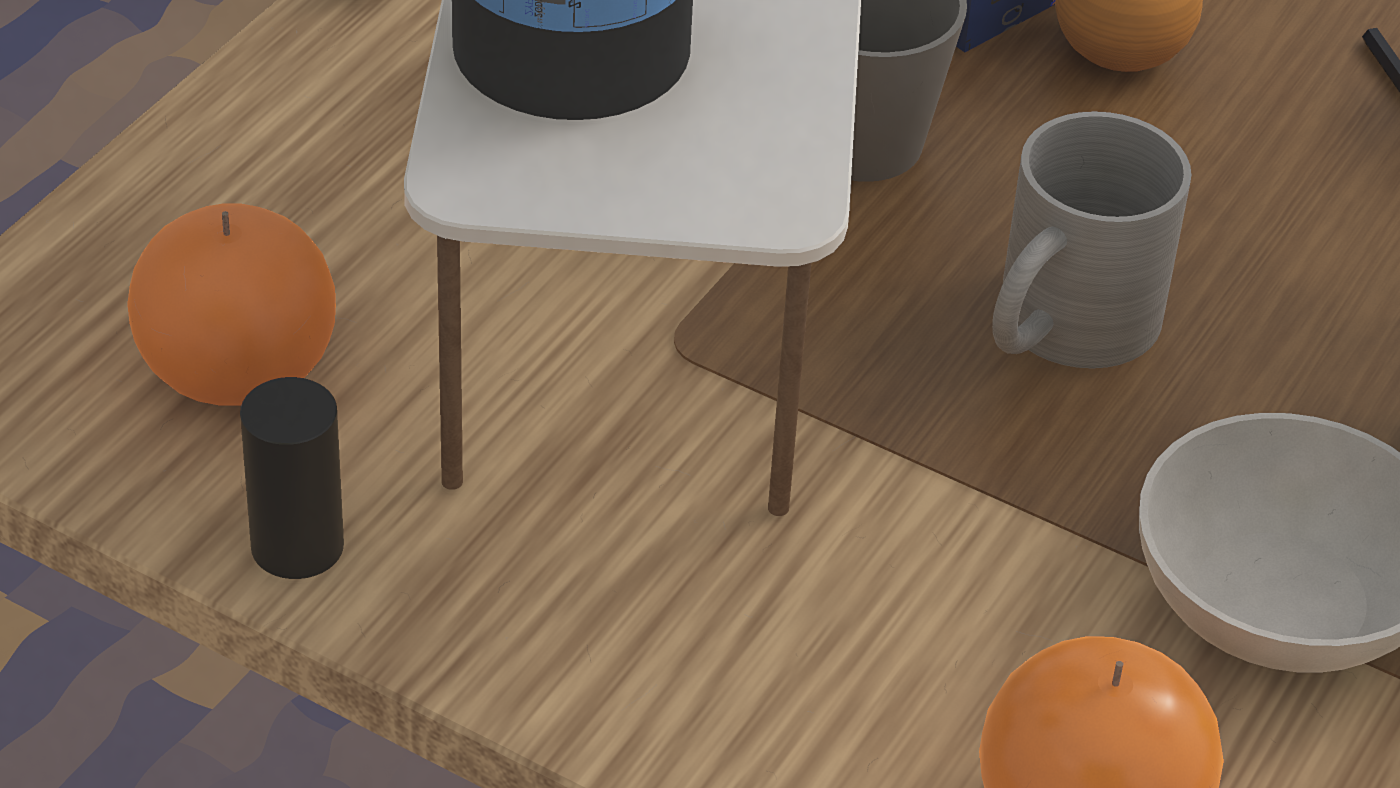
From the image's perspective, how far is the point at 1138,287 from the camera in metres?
1.259

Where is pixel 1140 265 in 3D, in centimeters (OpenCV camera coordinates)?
(17.3, -5.0, 125.0)

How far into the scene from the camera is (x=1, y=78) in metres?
2.669

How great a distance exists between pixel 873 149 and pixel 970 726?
0.298m

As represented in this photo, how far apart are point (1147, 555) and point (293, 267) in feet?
1.112

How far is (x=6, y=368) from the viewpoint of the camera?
1.260 m

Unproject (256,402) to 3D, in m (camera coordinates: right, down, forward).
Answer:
(-0.160, 0.003, 1.151)

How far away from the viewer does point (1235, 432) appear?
1.209 metres

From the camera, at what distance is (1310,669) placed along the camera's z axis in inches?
45.03

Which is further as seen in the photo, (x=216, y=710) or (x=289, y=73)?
(x=216, y=710)

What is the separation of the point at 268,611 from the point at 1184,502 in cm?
34.6

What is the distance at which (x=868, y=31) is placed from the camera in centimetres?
137.6

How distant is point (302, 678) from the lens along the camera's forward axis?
1.174 m

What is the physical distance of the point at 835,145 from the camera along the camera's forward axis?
114.4 centimetres

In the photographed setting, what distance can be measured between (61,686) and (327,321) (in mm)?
1041

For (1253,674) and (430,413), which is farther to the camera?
(430,413)

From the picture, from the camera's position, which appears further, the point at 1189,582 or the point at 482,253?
the point at 482,253
